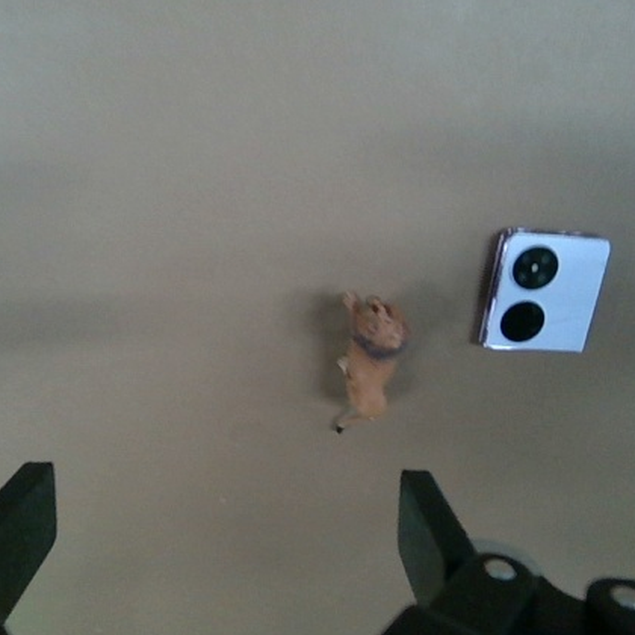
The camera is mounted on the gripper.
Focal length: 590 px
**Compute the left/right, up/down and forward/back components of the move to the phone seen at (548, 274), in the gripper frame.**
It's 0.205 m right, 0.046 m up and 0.243 m forward.

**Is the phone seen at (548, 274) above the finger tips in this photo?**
Yes.

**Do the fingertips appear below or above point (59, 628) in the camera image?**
The fingertips appear above point (59, 628) in the camera image.

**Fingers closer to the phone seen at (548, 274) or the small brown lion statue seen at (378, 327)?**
The small brown lion statue is nearer.

